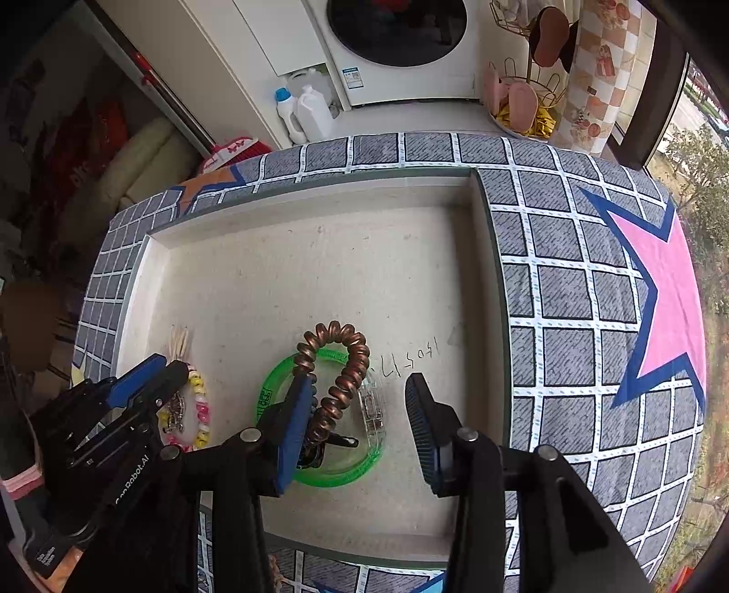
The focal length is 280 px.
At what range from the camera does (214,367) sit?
7.12 inches

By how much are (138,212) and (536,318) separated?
47.5 cm

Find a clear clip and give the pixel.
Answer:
(371, 406)

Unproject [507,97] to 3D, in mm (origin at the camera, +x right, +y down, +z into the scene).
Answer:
(562, -798, 704)

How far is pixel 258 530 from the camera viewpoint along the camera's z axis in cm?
4.5

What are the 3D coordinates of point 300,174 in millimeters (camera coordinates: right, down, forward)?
(-49, -118, 218)

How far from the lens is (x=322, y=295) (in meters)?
0.175

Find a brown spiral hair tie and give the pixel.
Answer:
(337, 365)

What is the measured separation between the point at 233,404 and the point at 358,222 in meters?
0.150

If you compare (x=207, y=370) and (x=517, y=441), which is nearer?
(x=517, y=441)

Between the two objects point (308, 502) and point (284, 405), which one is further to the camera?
point (308, 502)

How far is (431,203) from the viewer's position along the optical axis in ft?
0.563

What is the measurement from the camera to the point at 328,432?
0.120m

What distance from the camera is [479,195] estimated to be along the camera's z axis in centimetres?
13.8

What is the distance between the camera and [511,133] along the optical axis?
80.0 cm

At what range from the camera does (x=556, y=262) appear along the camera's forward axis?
0.143 metres

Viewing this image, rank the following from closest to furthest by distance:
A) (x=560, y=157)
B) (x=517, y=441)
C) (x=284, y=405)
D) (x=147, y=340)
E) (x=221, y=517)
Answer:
(x=221, y=517)
(x=284, y=405)
(x=517, y=441)
(x=560, y=157)
(x=147, y=340)

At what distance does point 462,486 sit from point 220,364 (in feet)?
0.567

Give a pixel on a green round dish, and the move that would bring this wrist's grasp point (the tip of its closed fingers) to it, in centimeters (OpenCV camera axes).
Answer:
(350, 423), offset (-0.5, 2.5, 1.7)

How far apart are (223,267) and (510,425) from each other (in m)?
0.221
